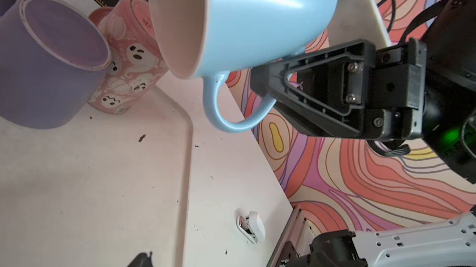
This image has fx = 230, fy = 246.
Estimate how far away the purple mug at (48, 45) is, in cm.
20.0
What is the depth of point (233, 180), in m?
0.489
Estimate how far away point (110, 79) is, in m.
0.272
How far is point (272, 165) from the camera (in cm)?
76.7
